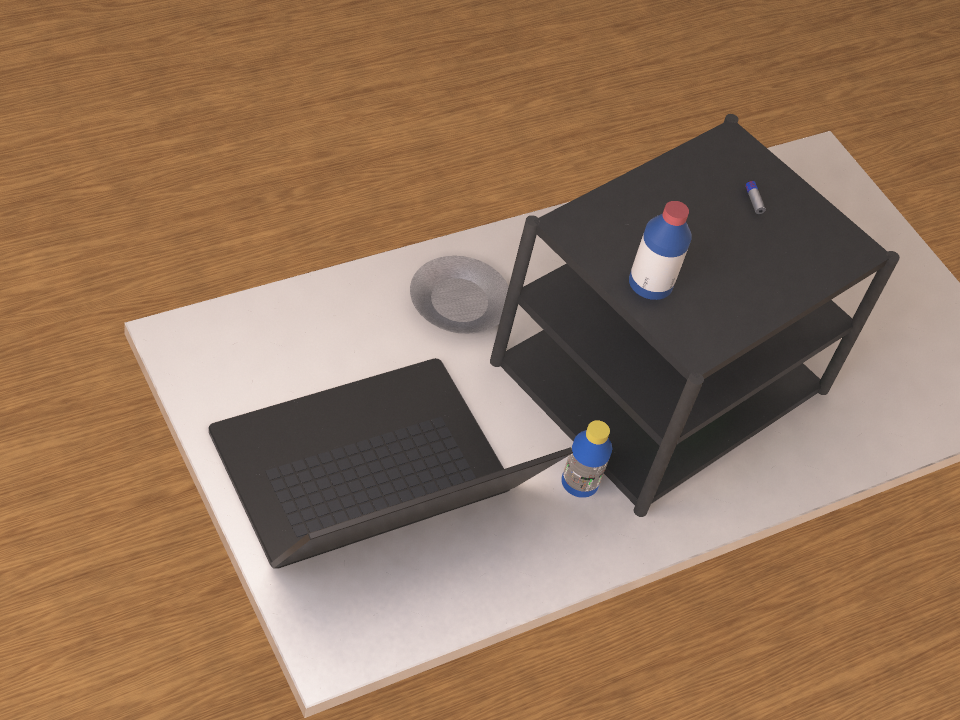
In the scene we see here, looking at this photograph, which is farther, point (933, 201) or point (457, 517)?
point (933, 201)

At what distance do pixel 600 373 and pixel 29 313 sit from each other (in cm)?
169.5

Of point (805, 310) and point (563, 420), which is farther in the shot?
point (563, 420)

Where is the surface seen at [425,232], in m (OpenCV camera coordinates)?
(-0.128, -0.299, 3.711)

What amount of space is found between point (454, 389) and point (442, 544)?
25.3 centimetres

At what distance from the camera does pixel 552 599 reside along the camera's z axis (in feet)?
6.804

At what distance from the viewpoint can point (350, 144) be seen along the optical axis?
3856 mm

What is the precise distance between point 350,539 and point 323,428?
0.209 metres

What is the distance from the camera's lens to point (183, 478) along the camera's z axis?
3.185 m

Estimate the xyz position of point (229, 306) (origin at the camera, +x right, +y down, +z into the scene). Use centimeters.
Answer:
(-36.3, -7.8, 229.8)

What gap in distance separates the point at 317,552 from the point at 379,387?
29.6 cm

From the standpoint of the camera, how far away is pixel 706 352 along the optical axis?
6.504ft

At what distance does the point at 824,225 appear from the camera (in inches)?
85.03

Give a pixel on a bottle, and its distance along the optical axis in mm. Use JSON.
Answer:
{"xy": [587, 460], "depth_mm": 2117}

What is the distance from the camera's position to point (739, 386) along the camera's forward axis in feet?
7.034

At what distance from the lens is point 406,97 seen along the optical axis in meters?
3.992

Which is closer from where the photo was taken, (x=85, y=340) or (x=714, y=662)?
(x=714, y=662)

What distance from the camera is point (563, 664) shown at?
305.5 centimetres
